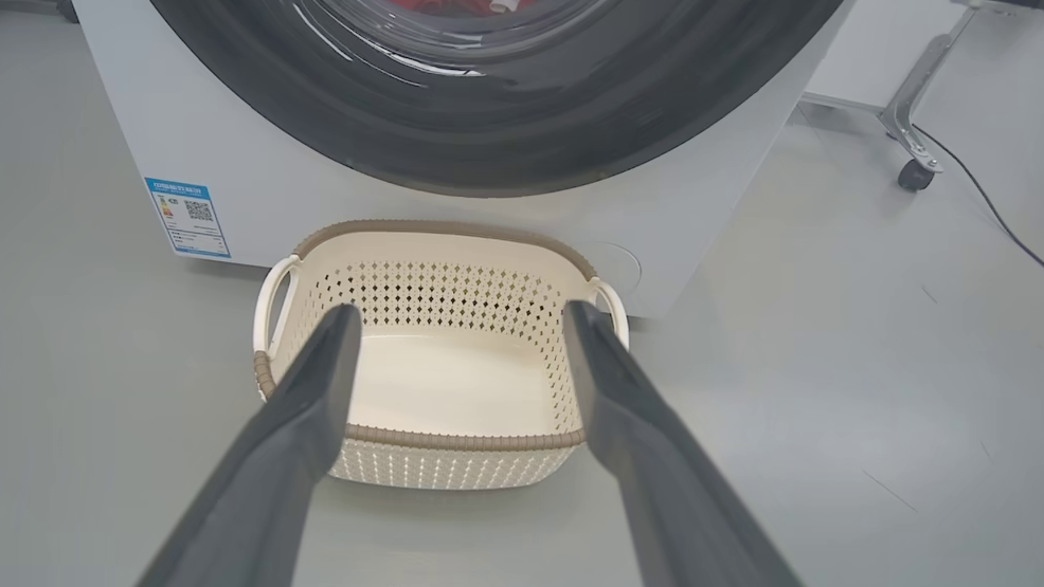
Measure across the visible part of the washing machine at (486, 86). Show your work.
True size ≈ 55.6 cm
Opposite edges: (106, 86), (804, 86)
Size in pixels = 804 − 106 = 698 px
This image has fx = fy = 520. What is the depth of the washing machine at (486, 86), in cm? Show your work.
Depth = focal length × true size / size in pixels = 520 × 55.6 / 698 = 41.4 cm
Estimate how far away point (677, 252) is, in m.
0.515
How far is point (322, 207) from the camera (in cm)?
50.8
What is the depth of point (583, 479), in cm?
48.8
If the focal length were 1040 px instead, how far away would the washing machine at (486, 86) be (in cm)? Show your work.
Depth = focal length × true size / size in pixels = 1040 × 55.6 / 698 = 82.8 cm
